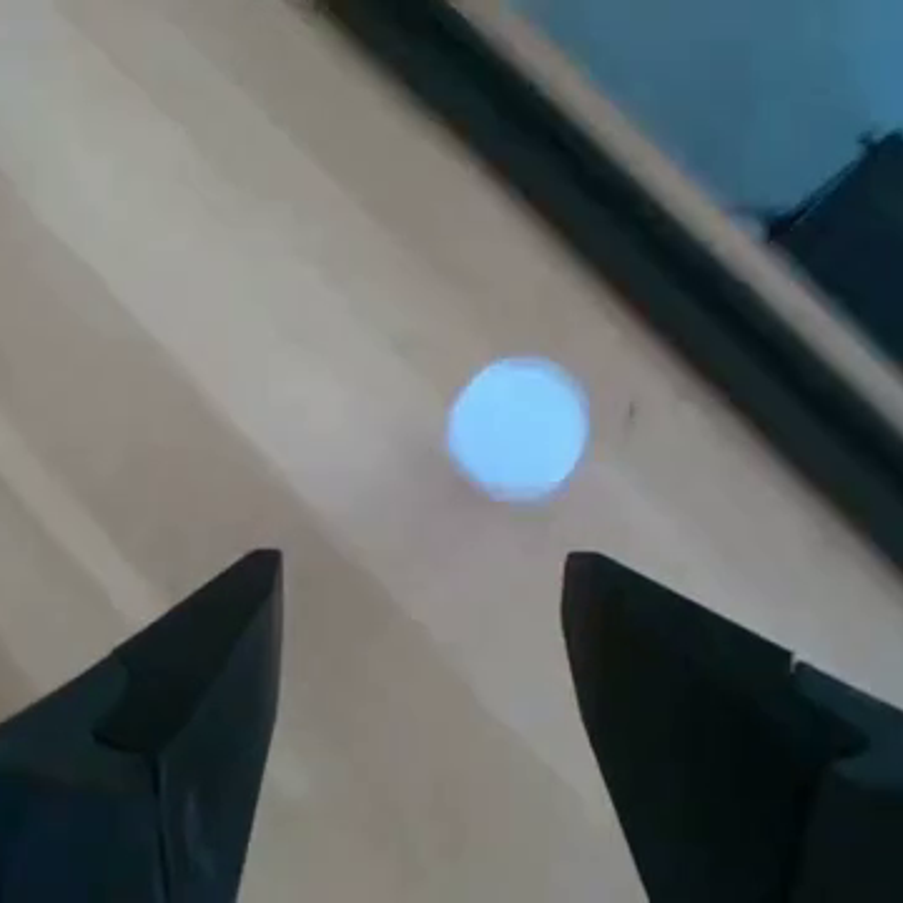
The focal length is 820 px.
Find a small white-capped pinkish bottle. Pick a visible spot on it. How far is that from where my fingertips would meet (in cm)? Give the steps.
Where the fingertips would meet: pixel (427, 582), depth ≈ 10.9 cm
Small white-capped pinkish bottle: pixel (517, 427), depth ≈ 16.3 cm
Ahead = object depth - fingertip depth = 16.3 - 10.9 = 5.4 cm
Right of the fingertips ≈ 2.3 cm
Down from the fingertips ≈ -2.2 cm
Straight-line distance = sqrt(ahead^2 + right^2 + down^2) = sqrt(5.4^2 + 2.3^2 + (-2.2)^2) = 6.3 cm
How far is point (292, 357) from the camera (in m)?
0.230
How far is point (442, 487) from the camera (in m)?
0.223
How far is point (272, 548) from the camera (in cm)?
22.8
